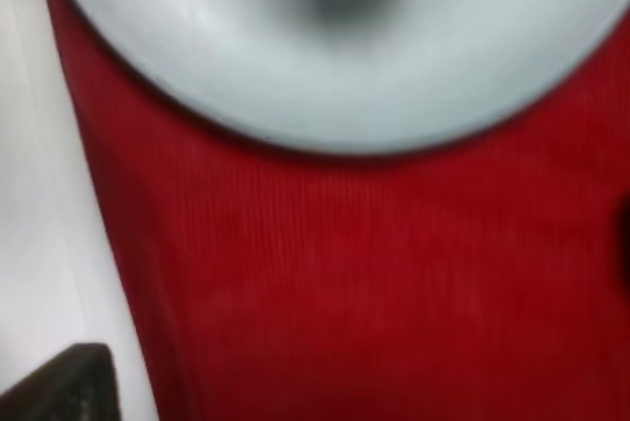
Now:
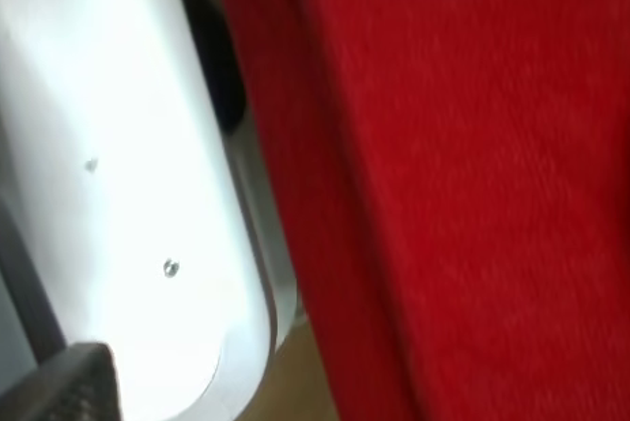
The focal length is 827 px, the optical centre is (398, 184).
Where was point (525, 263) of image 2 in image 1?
out of view
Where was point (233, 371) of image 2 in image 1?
out of view
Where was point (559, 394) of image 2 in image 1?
out of view
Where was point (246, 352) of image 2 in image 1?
out of view
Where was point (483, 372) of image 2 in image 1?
out of view
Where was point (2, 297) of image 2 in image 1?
out of view
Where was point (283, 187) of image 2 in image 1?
out of view
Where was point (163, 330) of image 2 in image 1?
out of view
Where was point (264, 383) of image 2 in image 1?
out of view
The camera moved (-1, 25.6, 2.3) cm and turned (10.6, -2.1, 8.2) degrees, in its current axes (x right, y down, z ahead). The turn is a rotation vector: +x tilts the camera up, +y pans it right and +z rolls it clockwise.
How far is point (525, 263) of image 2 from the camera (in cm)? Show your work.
Same point in image 1: out of view, so can't triangulate
Estimated depth ≈ 28.7 cm
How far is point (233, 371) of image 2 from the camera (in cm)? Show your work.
Same point in image 1: out of view, so can't triangulate
Estimated depth ≈ 46.1 cm
